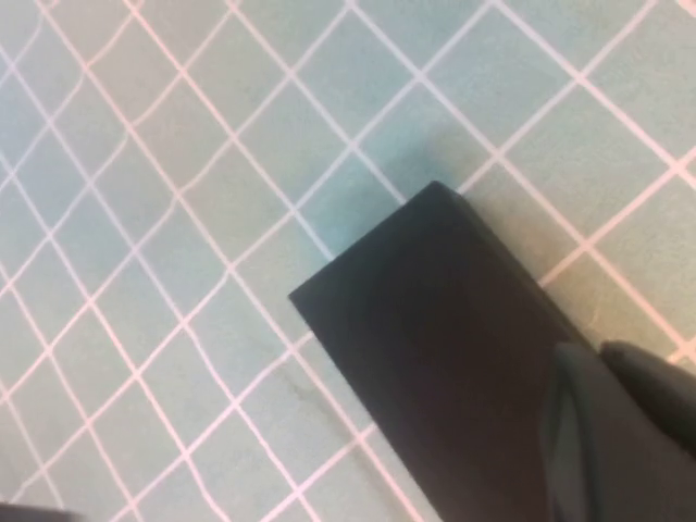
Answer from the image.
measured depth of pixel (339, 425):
31.3 centimeters
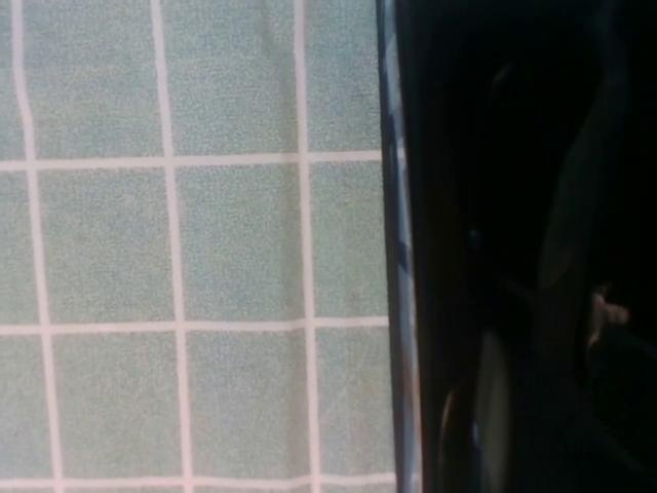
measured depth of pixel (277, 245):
20.9 centimeters
